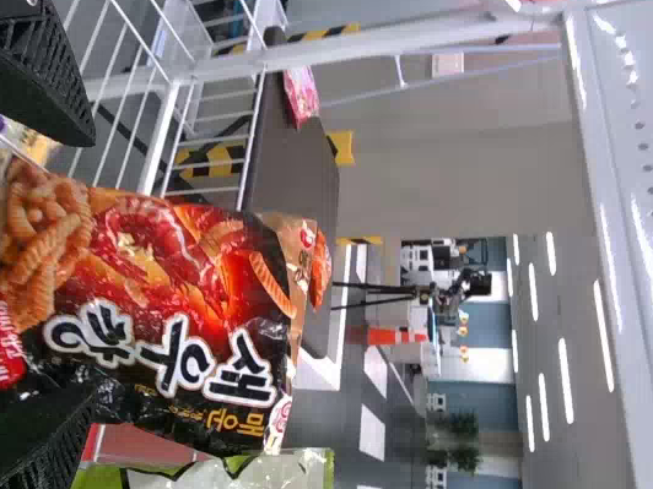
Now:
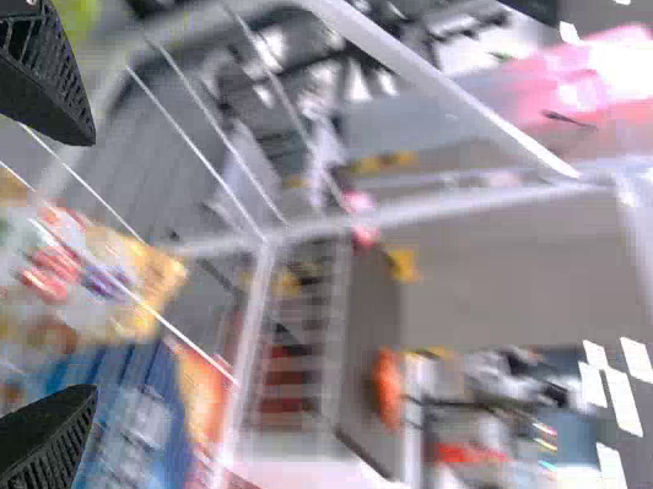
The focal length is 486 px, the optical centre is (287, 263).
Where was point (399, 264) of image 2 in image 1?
[336, 146]
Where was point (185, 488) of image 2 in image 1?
hidden
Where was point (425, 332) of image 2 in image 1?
[360, 219]
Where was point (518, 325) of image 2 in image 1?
[450, 214]
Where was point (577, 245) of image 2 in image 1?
[515, 134]
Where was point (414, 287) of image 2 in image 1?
[352, 171]
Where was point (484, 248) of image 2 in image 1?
[424, 132]
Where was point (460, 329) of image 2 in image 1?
[395, 216]
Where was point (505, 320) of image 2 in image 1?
[438, 208]
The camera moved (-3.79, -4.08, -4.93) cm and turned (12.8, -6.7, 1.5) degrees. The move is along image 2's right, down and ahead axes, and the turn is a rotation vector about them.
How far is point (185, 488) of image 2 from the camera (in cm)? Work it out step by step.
In image 1: hidden, so can't triangulate
Depth by eye ≈ 39.4 cm
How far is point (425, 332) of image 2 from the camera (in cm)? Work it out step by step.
In image 1: (360, 219)
Lens distortion: small
Without the rotation = (360, 219) rotated by (-12.8, 6.7, -1.5) degrees = (420, 326)
Disparity in y = 326 − 332 = -6 px, too small to triangulate
Depth by eye ≈ 225.3 cm
